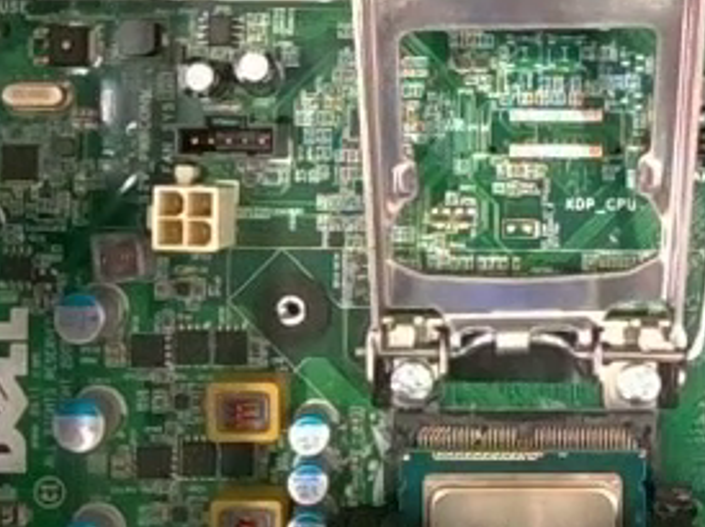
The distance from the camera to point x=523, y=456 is 157 millimetres.
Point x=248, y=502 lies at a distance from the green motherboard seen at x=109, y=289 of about 40 millimetres.
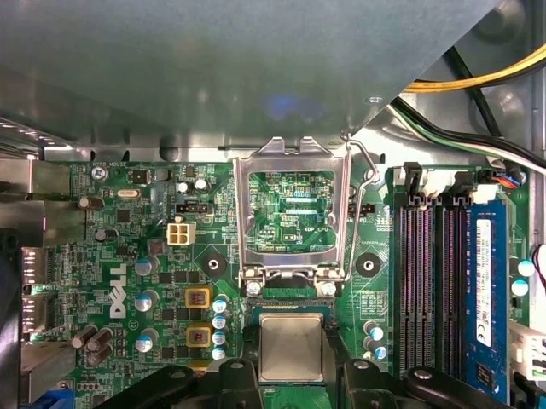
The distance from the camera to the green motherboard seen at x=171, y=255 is 163 millimetres.
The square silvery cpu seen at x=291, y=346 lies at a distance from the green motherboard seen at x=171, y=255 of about 71 millimetres.
